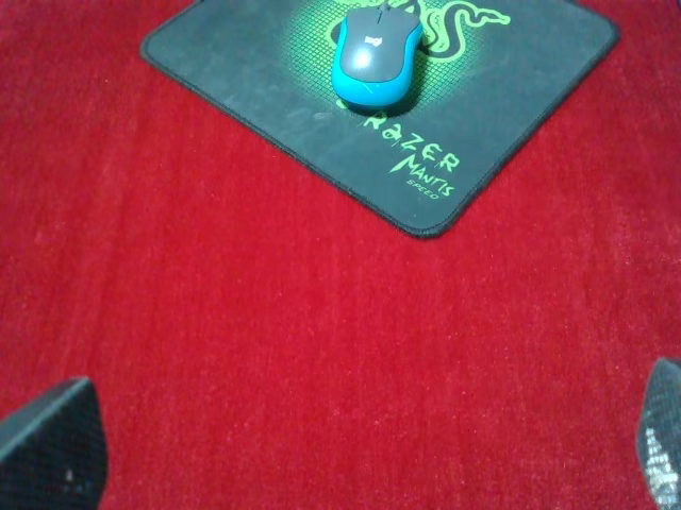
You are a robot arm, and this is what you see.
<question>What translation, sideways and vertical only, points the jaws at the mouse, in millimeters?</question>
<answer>That's 17 mm right and 30 mm up.</answer>
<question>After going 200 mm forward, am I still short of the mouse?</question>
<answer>yes</answer>
